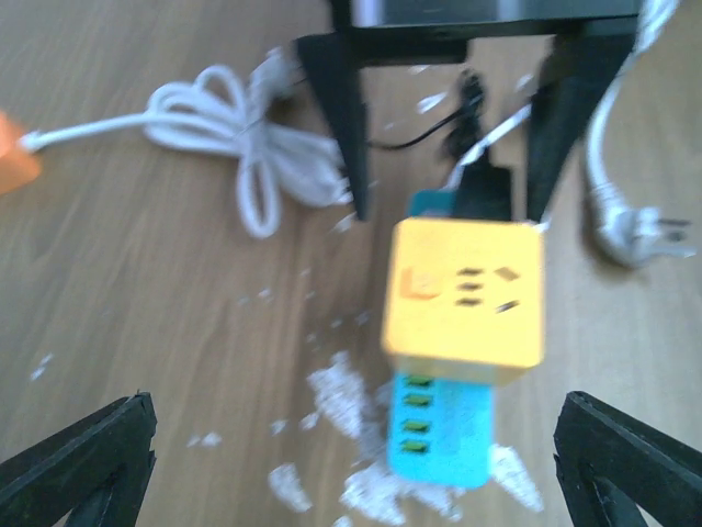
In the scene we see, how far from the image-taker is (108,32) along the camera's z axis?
0.378 metres

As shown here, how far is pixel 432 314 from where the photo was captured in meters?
0.169

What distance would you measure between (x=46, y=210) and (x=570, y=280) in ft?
1.198

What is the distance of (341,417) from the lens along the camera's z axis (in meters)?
0.244

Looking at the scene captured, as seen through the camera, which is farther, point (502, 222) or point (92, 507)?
point (502, 222)

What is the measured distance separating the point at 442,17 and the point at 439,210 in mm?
115

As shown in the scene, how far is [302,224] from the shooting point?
0.291 m

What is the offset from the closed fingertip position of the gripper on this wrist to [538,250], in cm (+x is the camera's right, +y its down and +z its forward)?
(7.5, -4.1, 7.7)

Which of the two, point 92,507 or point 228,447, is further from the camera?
point 228,447

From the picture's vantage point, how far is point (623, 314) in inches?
9.86

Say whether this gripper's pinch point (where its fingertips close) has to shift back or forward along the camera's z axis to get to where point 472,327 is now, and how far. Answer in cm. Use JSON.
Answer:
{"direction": "forward", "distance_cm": 7.0}

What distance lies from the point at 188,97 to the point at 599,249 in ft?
0.966

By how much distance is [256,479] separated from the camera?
9.29 inches

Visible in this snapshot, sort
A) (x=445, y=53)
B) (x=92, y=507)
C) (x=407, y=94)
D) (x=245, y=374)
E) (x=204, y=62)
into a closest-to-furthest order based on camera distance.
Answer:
1. (x=92, y=507)
2. (x=445, y=53)
3. (x=245, y=374)
4. (x=407, y=94)
5. (x=204, y=62)

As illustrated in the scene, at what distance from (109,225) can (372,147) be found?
0.195m

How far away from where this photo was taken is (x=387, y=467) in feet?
0.762

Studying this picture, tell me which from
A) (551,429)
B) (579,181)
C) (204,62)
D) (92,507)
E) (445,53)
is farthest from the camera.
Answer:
(204,62)

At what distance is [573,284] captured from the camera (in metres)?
0.259

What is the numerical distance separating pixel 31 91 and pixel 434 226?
376 mm

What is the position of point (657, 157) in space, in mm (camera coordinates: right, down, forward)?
(207, -74, 285)

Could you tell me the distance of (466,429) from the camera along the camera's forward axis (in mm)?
207

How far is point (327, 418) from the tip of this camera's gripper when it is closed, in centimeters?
15.8

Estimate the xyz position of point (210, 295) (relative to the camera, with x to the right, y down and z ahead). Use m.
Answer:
(-0.090, 0.018, 0.278)

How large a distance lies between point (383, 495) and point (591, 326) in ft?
0.501

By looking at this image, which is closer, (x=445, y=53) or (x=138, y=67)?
(x=445, y=53)

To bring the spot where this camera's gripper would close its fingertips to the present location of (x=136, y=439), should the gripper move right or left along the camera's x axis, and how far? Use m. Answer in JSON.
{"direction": "left", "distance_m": 0.045}

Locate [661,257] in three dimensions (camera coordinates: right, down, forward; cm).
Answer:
(19.1, -0.7, 26.1)
